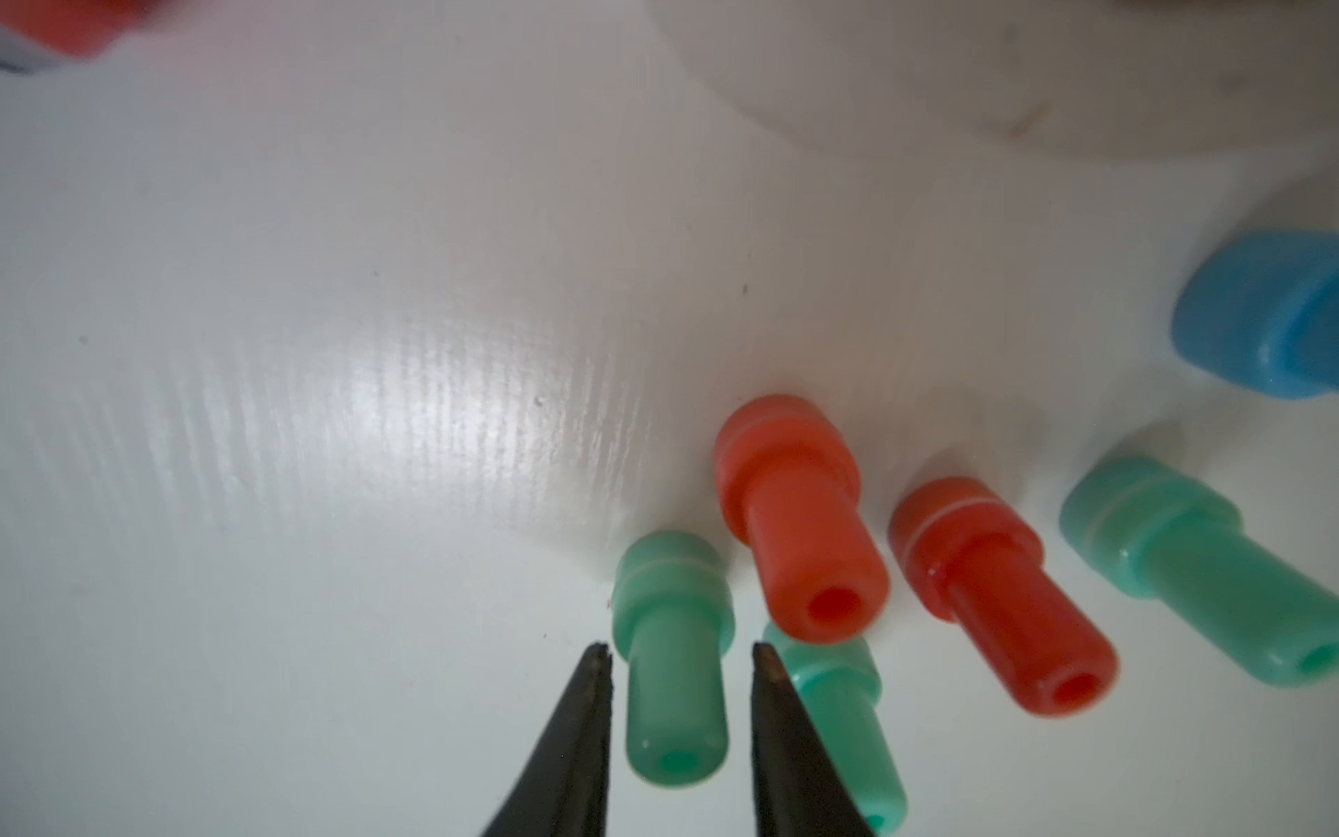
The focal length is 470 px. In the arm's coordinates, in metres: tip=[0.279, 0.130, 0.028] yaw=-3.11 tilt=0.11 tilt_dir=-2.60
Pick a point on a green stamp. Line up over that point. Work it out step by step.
Green stamp: at (674, 688)
Where the gripper would land: (683, 677)
Error right in the picture ~ -0.003 m
Error up in the picture ~ 0.009 m (as if seen from straight overhead; perspective puts the point's pixel below the landing spot)
Picture right, in the arm's axes = (cos(yaw), sin(yaw)) = (cos(-3.11), sin(-3.11)) = (-1.000, -0.032)
Picture up, in the arm's axes = (-sin(yaw), cos(yaw)) = (0.032, -1.000)
Move = error right * picture right + error up * picture up = -0.003 * (-1.000, -0.032) + 0.009 * (0.032, -1.000) = (0.003, -0.009) m
Goal = tip + move = (0.279, 0.130) + (0.003, -0.009) = (0.282, 0.121) m
Length of the move = sqrt(0.003**2 + (-0.009)**2) = 0.009 m
Lined up to begin with (within 0.02 m)? 0.009 < 0.02, so yes
